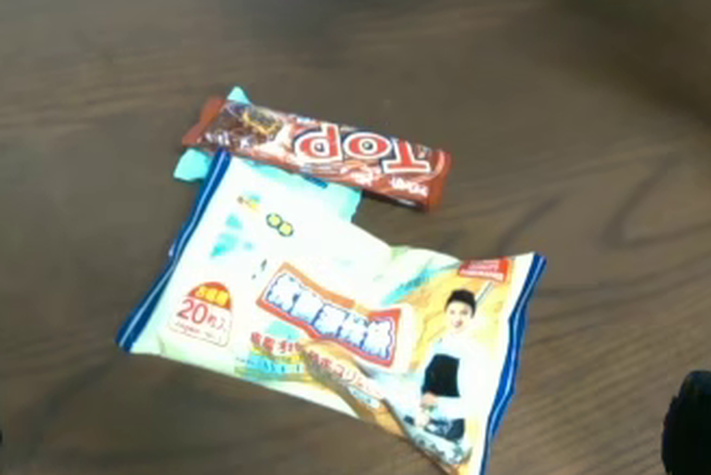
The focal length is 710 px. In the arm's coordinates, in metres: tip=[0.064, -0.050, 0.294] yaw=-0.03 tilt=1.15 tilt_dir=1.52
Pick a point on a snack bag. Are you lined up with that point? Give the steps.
Snack bag: at (371, 326)
Going straight down, the gripper lands: below the image
Gap right in the image ~ 0.043 m
Gap up in the image ~ 0.148 m
Image right, in the arm's axes = (cos(yaw), sin(yaw)) = (cos(-0.03), sin(-0.03)) = (1.000, -0.030)
Image up, in the arm's axes = (-sin(yaw), cos(yaw)) = (0.030, 1.000)
Move = gap right * image right + gap up * image up = 0.043 * (1.000, -0.030) + 0.148 * (0.030, 1.000) = (0.047, 0.147) m
Target = tip + move = (0.064, -0.050) + (0.047, 0.147) = (0.111, 0.097) m
Distance to move = sqrt(0.047**2 + 0.147**2) = 0.154 m
Lined up (within 0.02 m)? 0.154 >= 0.02, so no
